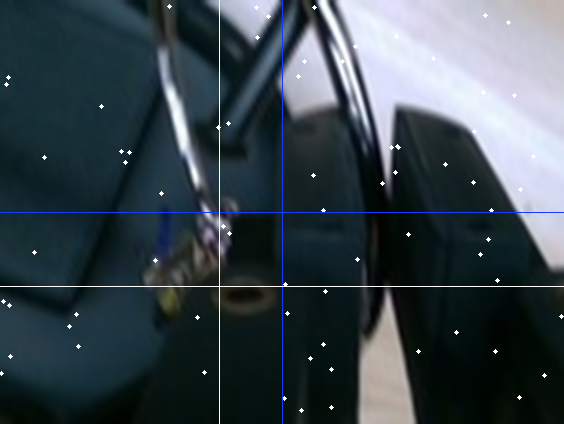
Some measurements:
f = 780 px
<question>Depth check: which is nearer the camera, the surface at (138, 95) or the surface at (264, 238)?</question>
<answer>The surface at (264, 238)</answer>
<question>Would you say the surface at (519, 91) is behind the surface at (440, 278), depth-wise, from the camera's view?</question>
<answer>Yes</answer>
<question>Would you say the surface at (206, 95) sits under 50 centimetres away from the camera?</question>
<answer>Yes</answer>
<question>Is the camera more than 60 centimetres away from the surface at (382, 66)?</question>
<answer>No</answer>
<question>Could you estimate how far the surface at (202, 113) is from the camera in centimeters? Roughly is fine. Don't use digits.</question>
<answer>Twenty-eight centimetres</answer>
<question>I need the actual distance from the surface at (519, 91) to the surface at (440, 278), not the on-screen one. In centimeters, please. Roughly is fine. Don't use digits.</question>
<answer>Twenty-four centimetres</answer>
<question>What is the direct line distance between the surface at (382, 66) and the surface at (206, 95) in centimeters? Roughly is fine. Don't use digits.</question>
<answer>Seven centimetres</answer>
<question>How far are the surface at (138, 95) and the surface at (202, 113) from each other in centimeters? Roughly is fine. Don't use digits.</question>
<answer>Three centimetres</answer>
